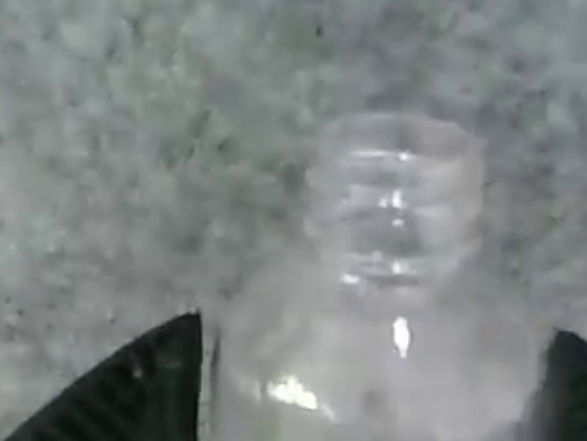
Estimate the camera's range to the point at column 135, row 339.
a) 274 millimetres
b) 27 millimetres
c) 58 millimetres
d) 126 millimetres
d)
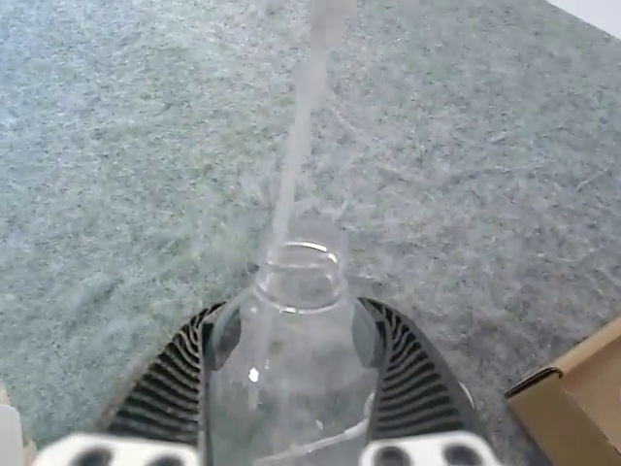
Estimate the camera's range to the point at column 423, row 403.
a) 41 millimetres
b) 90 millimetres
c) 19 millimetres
b)
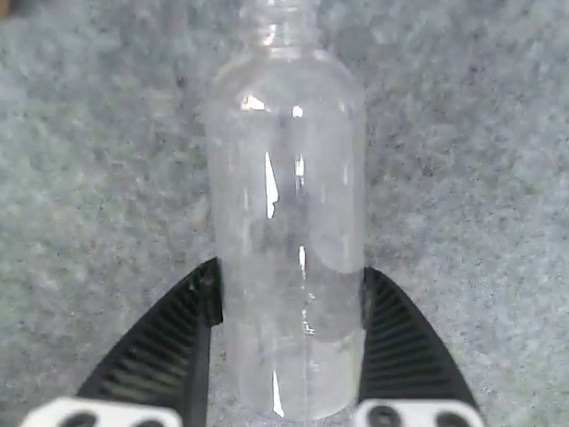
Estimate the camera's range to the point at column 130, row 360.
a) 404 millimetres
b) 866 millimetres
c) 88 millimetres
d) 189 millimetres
c)
